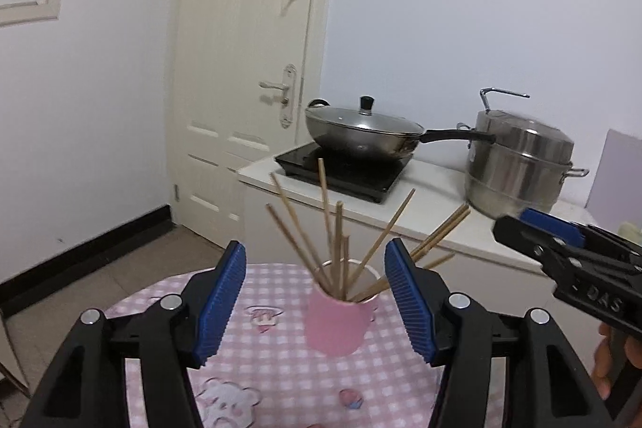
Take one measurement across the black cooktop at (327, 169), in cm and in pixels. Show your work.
Physical size ~ 27.5 cm
Edge pixels: (277, 162), (396, 180)
Size in the image = sqrt((396 - 277)**2 + (180 - 162)**2) = 120 px
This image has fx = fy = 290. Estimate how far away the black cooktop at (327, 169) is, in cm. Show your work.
Distance from the camera = focal length * physical size / size in the image = 290 * 27.5 / 120 = 66.5 cm
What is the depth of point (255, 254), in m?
0.732
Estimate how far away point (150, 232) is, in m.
1.584
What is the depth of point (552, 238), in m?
0.124
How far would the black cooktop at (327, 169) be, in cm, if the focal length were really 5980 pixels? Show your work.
Distance from the camera = focal length * physical size / size in the image = 5980 * 27.5 / 120 = 1370.4 cm
